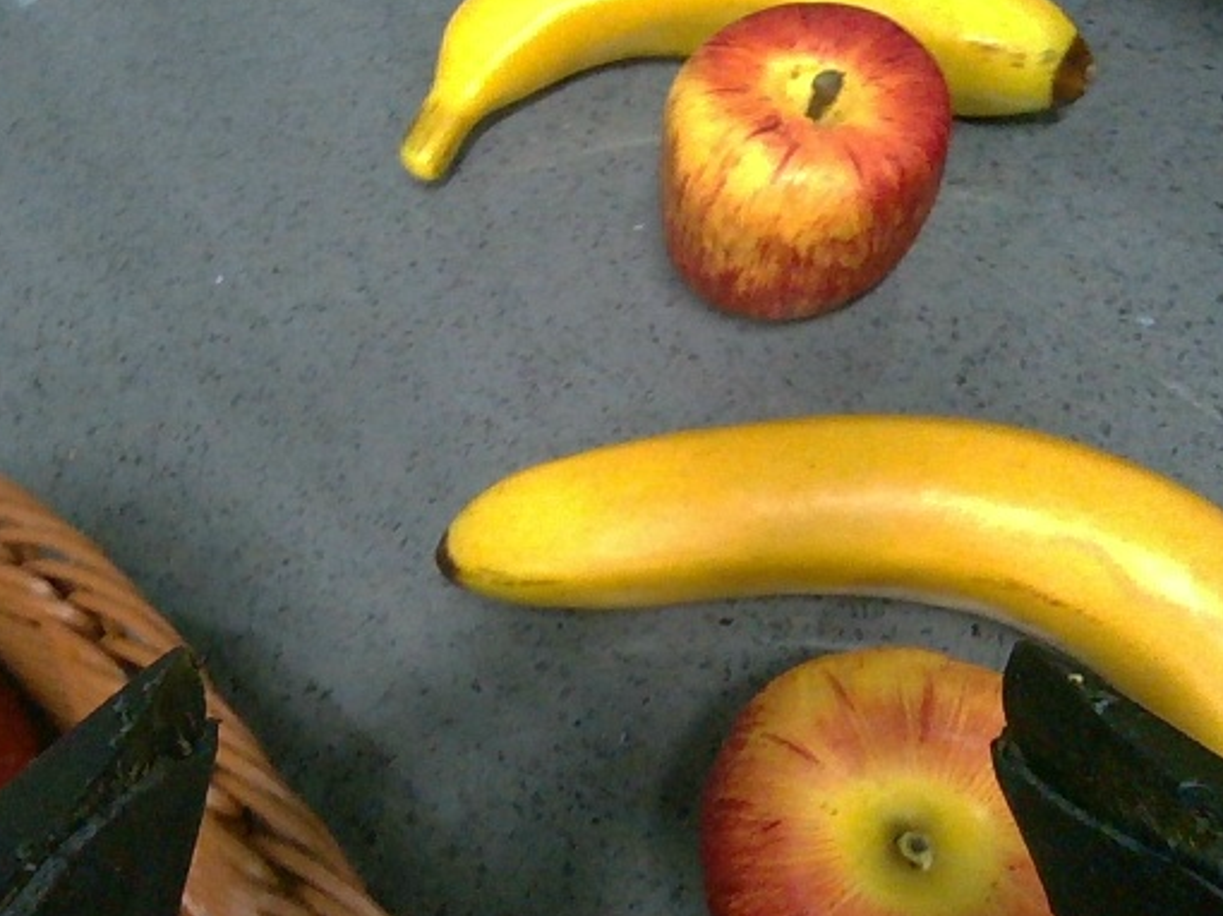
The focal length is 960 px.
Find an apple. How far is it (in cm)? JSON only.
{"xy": [811, 109], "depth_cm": 21.7}
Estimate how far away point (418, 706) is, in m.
0.231
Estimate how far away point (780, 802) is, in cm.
15.0
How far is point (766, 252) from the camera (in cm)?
22.4
